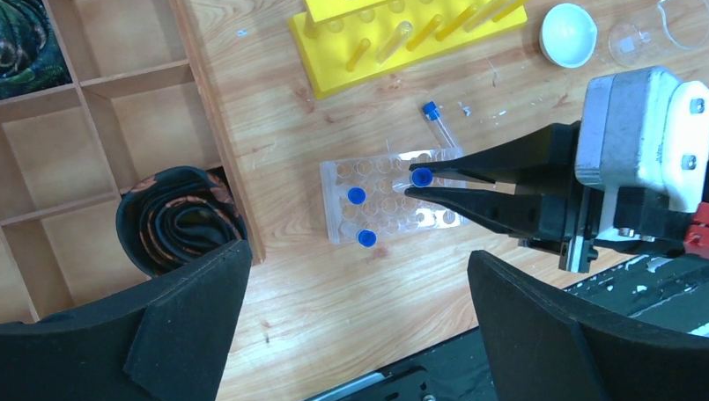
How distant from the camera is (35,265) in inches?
11.91

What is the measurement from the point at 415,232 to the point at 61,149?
32.9 centimetres

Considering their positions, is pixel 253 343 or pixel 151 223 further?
pixel 253 343

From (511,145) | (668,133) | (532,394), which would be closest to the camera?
(532,394)

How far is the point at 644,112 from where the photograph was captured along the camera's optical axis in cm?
12.4

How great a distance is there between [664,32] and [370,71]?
1.187ft

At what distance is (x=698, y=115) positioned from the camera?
12.8cm

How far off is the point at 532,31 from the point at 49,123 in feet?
1.546

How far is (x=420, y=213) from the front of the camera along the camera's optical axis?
37.6 centimetres

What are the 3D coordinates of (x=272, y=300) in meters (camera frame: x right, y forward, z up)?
(-0.079, 0.368, -0.097)

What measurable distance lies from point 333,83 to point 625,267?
400mm

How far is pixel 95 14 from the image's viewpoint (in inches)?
12.76

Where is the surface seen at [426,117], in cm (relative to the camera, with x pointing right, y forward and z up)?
(7.3, 38.4, 8.4)

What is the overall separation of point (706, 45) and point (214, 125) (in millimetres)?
566

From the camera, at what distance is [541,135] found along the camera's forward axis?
0.194 metres

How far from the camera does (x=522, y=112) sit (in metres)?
0.407

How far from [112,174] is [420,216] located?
268mm

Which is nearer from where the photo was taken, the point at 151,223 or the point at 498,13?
the point at 151,223

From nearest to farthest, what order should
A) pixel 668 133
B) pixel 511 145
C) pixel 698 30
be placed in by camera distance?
pixel 668 133 → pixel 511 145 → pixel 698 30

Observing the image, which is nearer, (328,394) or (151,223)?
(151,223)

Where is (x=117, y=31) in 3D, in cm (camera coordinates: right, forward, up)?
(-20.4, 32.8, 14.6)

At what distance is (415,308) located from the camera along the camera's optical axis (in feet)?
1.298

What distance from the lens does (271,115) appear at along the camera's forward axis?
0.359 meters
